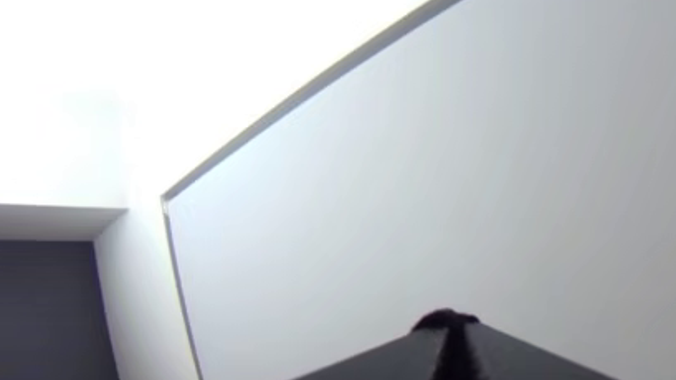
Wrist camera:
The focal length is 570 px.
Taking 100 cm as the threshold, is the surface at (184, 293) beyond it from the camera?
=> yes
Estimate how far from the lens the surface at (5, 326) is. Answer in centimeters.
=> 166.7 cm
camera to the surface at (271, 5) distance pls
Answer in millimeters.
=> 1176 mm
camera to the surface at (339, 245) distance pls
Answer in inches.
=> 41.1 in
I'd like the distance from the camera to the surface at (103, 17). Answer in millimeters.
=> 1534 mm
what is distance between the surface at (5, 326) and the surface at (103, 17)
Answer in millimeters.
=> 1054 mm
